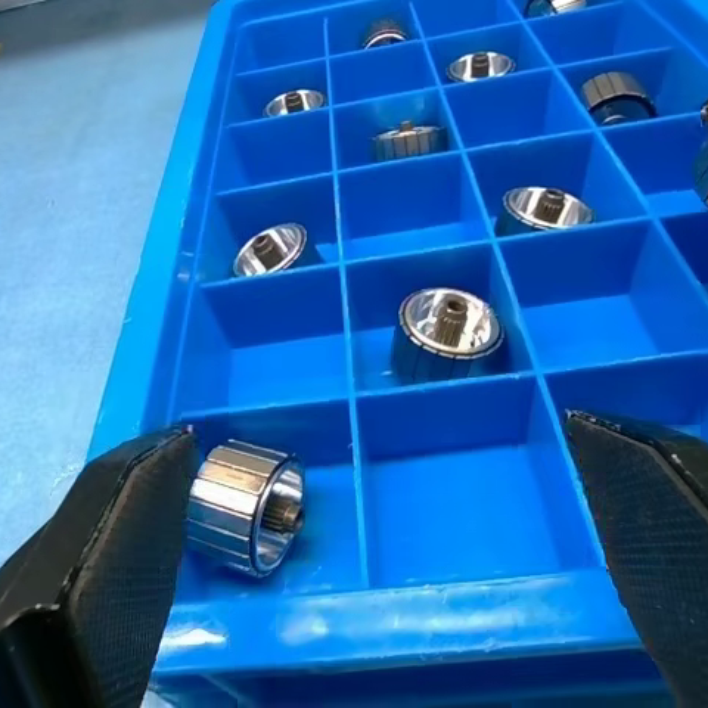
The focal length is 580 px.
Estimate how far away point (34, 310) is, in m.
0.28
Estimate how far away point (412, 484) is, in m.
0.18
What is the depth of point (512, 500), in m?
0.17
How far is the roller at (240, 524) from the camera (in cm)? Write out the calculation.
Real size ≈ 3.3 cm
Opposite edges: (230, 568), (260, 448)
Apparent size = √((260 - 230)² + (568 - 448)²) = 124 px
Distance from the camera = focal length · real size / apparent size = 580 · 3.3 / 124 = 15.4 cm
